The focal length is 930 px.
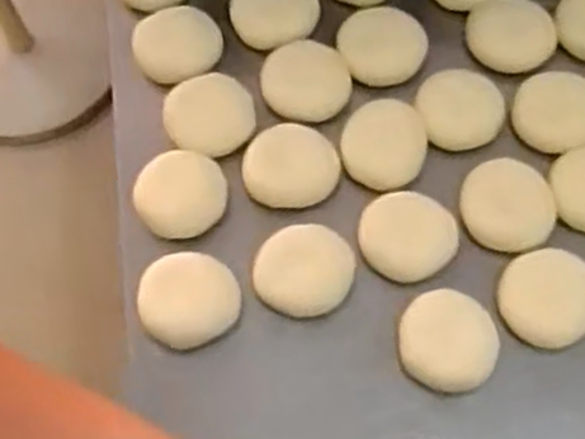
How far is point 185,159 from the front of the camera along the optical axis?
65.9cm

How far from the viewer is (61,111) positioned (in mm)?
1627

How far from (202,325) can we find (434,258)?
0.16 meters

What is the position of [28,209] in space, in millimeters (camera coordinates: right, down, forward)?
(-466, -17, 1675)

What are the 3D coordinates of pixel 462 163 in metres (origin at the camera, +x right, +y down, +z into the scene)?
(0.122, -0.040, 0.659)

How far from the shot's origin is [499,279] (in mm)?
618

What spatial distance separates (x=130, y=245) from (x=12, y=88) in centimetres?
113.1

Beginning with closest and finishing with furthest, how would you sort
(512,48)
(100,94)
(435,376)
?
(435,376), (512,48), (100,94)

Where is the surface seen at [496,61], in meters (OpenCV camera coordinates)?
(0.154, -0.119, 0.695)

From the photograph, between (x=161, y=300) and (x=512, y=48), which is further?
(x=512, y=48)

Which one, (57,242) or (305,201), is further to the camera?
(57,242)

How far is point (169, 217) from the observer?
64.7 centimetres

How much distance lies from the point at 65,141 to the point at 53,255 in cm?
21.2

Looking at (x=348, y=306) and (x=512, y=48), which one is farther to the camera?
(x=512, y=48)

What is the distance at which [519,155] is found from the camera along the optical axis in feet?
2.17

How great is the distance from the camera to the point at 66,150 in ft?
5.38

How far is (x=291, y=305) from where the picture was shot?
0.62 m

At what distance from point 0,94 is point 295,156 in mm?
1167

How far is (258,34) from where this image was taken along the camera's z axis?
71.5cm

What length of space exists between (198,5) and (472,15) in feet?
0.69

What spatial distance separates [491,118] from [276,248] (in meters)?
0.18

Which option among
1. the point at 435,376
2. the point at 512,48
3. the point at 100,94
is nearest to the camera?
the point at 435,376

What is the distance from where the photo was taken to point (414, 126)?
26.30 inches
